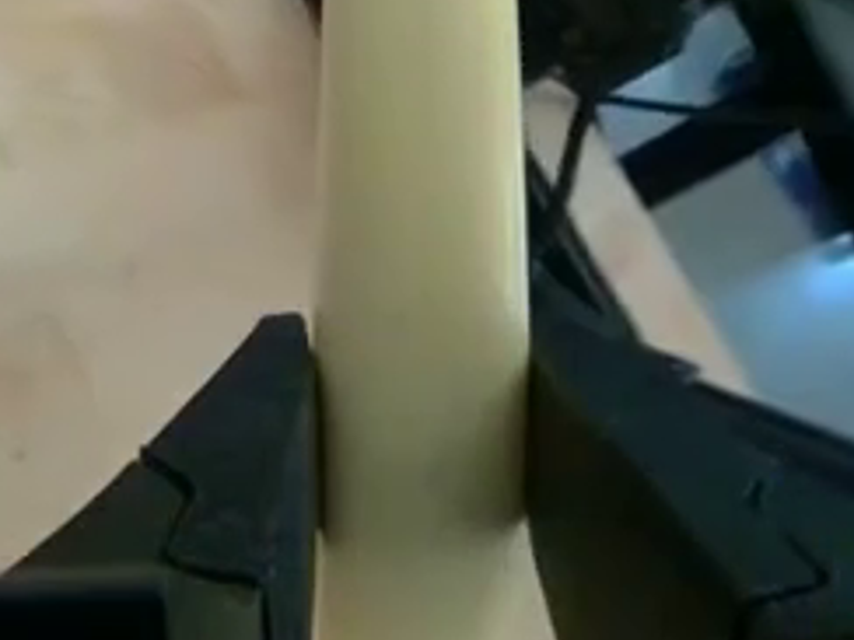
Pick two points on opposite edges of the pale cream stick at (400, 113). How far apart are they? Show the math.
Physical size ≈ 1.7 cm
Edges: (323, 113), (519, 113)
Size in pixels = 519 - 323 = 196 px
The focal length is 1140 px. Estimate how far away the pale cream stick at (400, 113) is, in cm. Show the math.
Distance = focal length × physical size / size in pixels = 1140 × 1.7 / 196 = 9.9 cm
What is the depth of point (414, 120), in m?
0.094
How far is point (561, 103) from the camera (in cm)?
56.4
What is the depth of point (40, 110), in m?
0.382
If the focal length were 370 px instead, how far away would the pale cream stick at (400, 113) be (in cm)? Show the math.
Distance = focal length × physical size / size in pixels = 370 × 1.7 / 196 = 3.2 cm
